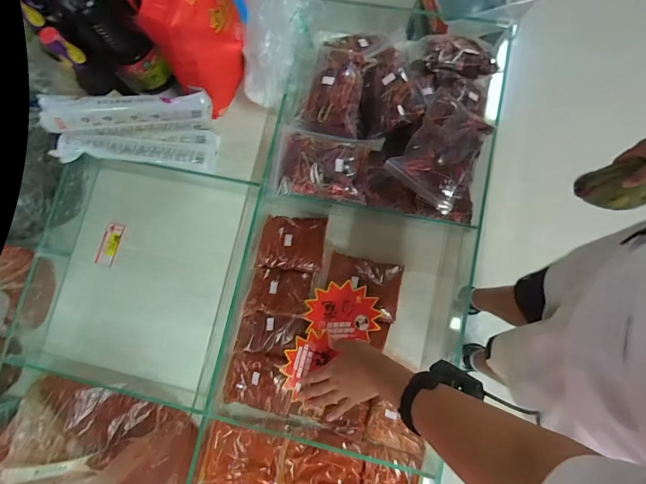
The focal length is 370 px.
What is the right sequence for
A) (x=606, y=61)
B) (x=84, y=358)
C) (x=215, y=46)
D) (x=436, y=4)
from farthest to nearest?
(x=606, y=61), (x=436, y=4), (x=84, y=358), (x=215, y=46)

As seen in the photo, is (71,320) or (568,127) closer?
(71,320)

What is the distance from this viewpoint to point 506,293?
1070 millimetres

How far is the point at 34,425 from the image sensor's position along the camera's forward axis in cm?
61.1

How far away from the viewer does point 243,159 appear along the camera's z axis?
0.80 meters

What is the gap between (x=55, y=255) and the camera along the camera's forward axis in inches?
29.14

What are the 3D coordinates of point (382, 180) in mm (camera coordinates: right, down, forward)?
(111, -113, 675)

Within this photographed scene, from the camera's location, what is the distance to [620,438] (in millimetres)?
398

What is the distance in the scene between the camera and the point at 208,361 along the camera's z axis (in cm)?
72.6

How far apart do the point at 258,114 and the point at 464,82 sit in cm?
42.6

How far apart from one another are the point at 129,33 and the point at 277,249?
500 mm

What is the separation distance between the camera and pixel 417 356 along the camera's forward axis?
26.56 inches

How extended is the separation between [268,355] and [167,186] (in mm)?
425

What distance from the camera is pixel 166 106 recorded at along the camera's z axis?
0.68 metres

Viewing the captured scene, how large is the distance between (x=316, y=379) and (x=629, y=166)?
604 millimetres

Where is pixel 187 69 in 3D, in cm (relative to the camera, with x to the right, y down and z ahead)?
(-25.7, -32.8, 69.3)

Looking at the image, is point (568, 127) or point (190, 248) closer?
point (190, 248)

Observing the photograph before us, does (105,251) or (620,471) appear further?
(105,251)

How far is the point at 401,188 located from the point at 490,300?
664 mm

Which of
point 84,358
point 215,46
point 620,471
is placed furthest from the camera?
point 84,358

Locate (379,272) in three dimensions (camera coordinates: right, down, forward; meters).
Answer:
(0.106, 0.057, 0.685)

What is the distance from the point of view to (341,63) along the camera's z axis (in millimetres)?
674

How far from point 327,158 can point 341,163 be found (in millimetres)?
26
